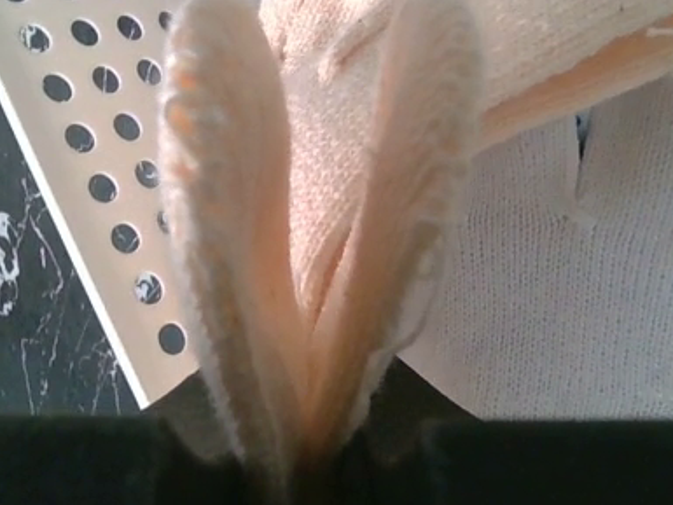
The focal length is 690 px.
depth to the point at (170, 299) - 18.9cm
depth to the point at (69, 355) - 36.3cm
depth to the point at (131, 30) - 20.3cm
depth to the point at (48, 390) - 39.0cm
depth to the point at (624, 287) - 14.9cm
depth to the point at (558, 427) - 3.4cm
